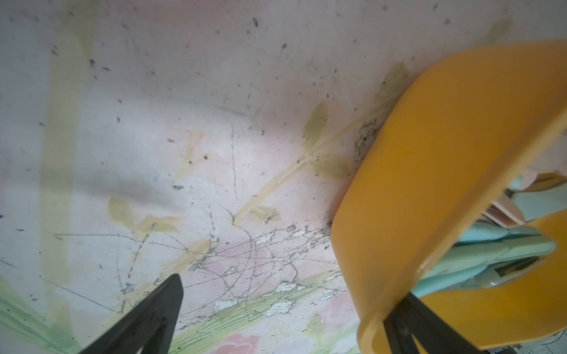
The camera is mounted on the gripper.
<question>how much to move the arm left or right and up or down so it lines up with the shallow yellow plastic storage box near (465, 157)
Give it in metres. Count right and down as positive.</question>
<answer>[0.059, -0.064]</answer>
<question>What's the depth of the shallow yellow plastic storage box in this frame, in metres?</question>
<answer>0.063</answer>
